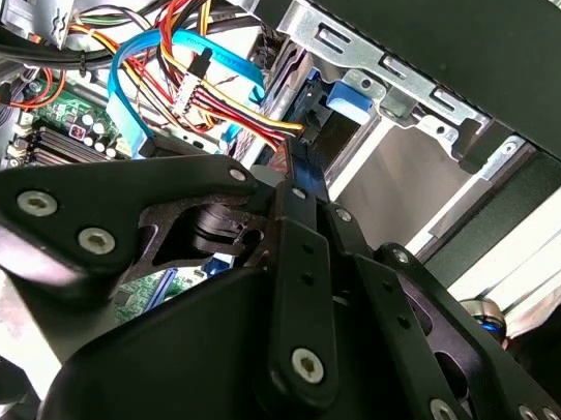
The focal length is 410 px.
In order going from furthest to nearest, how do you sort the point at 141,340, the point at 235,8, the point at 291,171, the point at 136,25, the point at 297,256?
the point at 136,25
the point at 235,8
the point at 291,171
the point at 297,256
the point at 141,340

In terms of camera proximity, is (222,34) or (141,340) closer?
(141,340)

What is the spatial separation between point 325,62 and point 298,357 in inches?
4.88

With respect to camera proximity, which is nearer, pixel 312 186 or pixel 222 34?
pixel 312 186

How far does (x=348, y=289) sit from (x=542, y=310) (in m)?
0.383

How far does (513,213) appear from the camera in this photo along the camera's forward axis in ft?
0.534

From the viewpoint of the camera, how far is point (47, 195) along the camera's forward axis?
7.2 cm

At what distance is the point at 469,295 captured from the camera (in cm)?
42.2

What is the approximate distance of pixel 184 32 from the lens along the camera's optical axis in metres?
0.177

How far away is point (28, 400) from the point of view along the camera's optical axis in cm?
33.6

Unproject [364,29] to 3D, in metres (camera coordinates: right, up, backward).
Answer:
(0.026, 0.057, -0.126)

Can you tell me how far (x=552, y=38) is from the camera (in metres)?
0.127

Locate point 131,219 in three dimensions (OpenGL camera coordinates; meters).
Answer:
(-0.029, -0.002, -0.078)

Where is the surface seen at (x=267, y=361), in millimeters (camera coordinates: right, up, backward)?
(-2, -23, -64)

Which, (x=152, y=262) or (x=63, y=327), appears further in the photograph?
(x=152, y=262)

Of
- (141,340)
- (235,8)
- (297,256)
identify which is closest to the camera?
(141,340)

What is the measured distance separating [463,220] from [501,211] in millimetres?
14

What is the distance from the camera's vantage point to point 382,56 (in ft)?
0.439

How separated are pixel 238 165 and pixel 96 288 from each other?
5.9 centimetres

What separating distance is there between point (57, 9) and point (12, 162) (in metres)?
0.156

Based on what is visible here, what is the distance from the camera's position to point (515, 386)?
90 mm

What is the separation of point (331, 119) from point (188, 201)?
0.085 meters

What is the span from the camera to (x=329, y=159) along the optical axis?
0.567 ft
